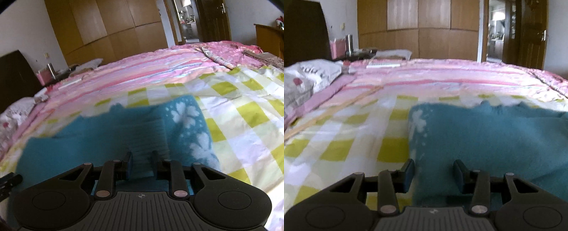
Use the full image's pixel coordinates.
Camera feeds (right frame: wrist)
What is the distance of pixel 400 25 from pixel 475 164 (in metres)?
2.143

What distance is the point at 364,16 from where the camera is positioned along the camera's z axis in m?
1.721

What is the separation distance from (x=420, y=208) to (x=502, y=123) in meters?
0.192

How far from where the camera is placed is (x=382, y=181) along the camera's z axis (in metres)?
0.083

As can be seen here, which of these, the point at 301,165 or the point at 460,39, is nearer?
the point at 301,165

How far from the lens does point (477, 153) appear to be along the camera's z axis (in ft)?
0.528

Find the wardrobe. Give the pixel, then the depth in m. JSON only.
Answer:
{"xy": [419, 19], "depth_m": 1.804}

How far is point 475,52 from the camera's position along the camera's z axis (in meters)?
2.069

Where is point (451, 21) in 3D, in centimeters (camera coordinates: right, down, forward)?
(33.4, -128.8, 183.0)

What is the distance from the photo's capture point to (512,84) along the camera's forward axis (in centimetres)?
57.0

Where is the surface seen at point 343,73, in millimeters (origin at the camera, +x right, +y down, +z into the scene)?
(-376, -199, 625)

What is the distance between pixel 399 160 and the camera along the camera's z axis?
0.672 feet

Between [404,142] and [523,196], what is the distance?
20.1 centimetres

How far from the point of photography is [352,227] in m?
0.042

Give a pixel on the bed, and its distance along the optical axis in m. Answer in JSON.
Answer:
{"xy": [338, 132], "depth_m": 0.272}

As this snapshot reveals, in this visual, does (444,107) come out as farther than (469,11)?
No

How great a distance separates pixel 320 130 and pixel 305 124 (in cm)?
7.2

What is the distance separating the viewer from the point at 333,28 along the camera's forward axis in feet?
4.015
